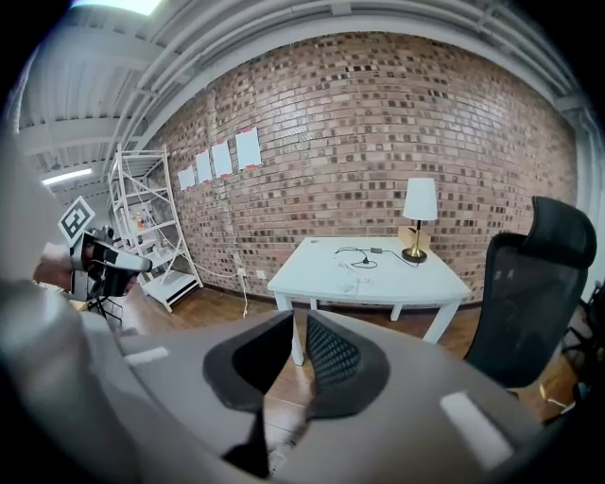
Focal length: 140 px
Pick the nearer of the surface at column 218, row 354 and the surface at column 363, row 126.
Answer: surface at column 218, row 354
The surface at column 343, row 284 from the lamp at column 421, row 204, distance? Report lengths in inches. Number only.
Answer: 18.4
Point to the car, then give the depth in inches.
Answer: Can't see any car.
